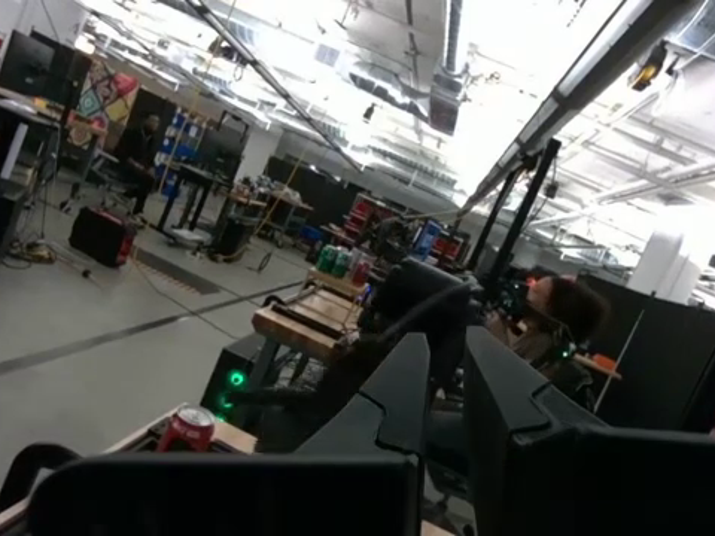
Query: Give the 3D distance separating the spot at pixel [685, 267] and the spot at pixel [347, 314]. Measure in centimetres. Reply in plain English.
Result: Measured point to point, the spot at pixel [685, 267] and the spot at pixel [347, 314] are 387.0 centimetres apart.
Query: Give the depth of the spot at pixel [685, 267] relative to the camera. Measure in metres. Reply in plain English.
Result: The estimated depth of the spot at pixel [685, 267] from the camera is 4.401 metres.
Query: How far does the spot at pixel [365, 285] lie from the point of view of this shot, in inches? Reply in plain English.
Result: In camera coordinates, the spot at pixel [365, 285] has a depth of 89.5 inches.
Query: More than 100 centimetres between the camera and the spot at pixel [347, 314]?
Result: yes
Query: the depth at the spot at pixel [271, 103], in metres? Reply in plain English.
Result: The spot at pixel [271, 103] sits 5.581 metres from the camera.
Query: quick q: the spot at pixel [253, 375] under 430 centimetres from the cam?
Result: yes
